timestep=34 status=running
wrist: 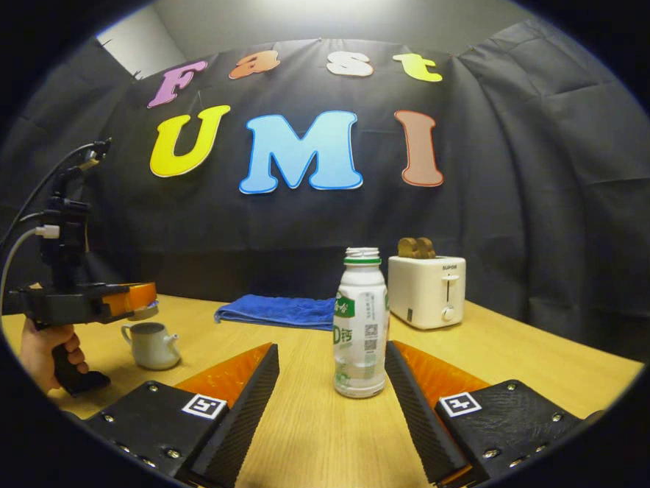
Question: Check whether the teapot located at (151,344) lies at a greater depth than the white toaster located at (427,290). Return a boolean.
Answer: false

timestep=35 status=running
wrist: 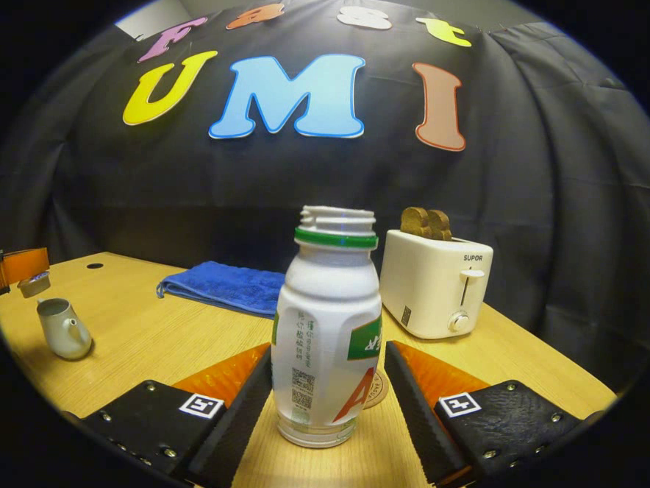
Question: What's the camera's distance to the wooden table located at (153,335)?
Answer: Looks like 0.231 m.

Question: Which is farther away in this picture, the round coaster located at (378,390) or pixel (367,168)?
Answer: Pixel (367,168) is further away.

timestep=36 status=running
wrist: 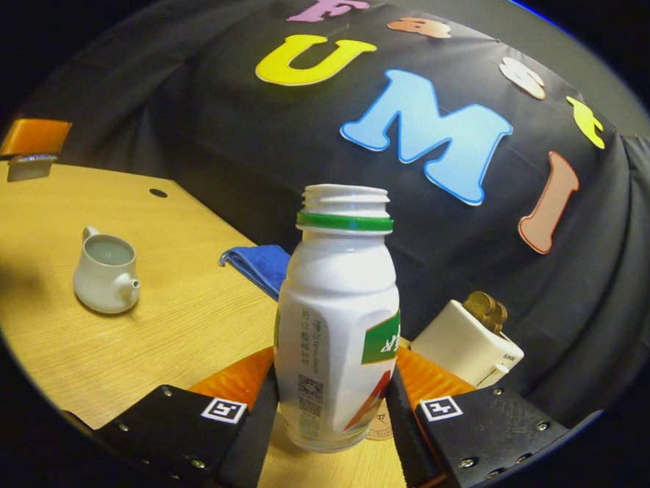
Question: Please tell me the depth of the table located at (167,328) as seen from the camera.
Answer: It's 0.206 m away.

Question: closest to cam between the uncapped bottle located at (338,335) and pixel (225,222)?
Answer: The uncapped bottle located at (338,335) is the nearer one.

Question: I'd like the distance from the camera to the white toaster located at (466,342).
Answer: It's about 0.276 m away.

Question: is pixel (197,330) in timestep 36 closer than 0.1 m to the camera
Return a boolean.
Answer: false

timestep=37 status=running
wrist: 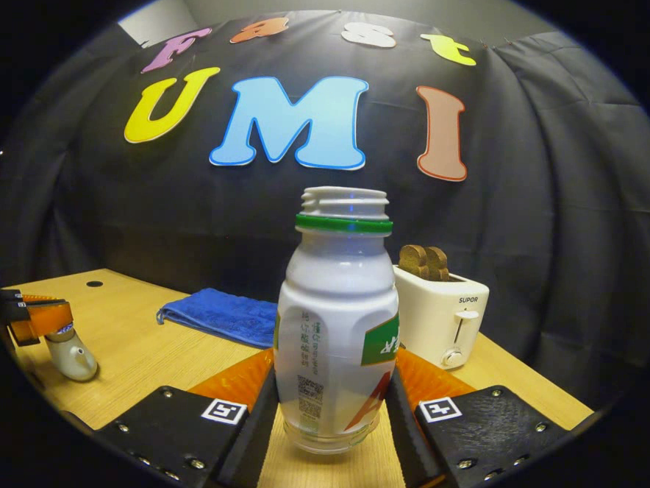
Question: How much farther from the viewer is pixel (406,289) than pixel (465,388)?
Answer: By about 0.249 m.

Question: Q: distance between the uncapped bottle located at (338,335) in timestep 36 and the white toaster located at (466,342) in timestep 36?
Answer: Around 0.320 m.

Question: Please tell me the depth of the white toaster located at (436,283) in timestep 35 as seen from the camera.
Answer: Depth: 0.269 m.

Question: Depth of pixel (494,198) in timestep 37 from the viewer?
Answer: Close to 0.479 m.

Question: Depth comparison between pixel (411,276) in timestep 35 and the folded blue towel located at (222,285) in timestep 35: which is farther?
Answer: The folded blue towel located at (222,285) in timestep 35.

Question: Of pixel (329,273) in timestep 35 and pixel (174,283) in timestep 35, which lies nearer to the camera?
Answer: It's pixel (329,273) in timestep 35.

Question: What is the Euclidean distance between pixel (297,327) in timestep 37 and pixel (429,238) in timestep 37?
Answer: Approximately 0.486 m.

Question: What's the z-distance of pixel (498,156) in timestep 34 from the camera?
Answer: I'd estimate 0.551 m.

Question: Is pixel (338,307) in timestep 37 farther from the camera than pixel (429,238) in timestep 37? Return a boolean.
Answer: false

